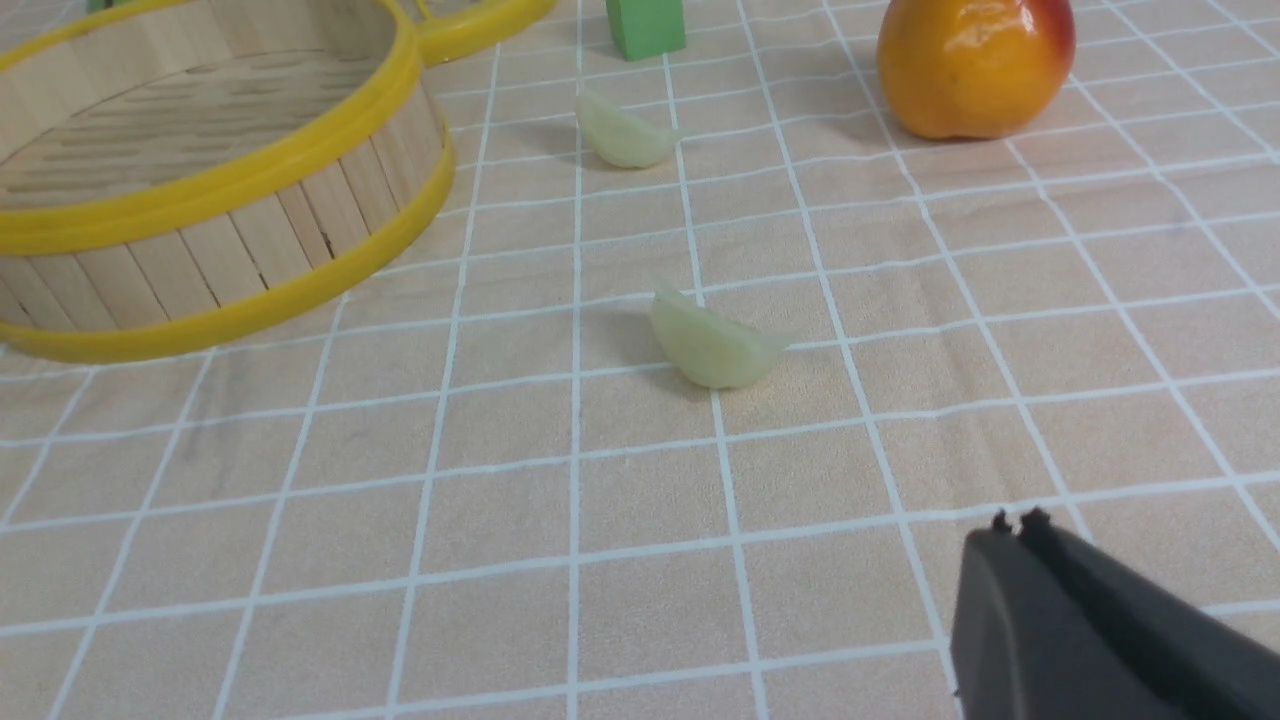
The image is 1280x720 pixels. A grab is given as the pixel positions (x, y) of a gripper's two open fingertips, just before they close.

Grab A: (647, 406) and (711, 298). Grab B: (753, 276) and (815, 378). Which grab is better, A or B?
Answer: A

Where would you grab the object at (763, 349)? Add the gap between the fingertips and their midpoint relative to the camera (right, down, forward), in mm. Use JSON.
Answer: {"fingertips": [[642, 324], [776, 379]], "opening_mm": 57, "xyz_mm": [16, -9, 319]}

